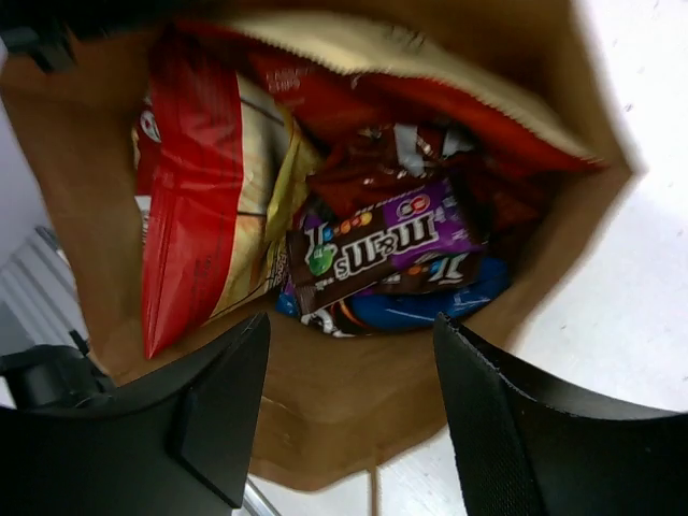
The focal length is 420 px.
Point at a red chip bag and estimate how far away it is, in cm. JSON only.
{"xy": [194, 183], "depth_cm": 20.9}
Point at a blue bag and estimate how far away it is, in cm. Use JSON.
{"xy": [414, 301], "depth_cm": 25.2}
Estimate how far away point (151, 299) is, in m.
0.21
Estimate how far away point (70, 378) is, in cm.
34.5
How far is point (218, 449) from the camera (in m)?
0.10
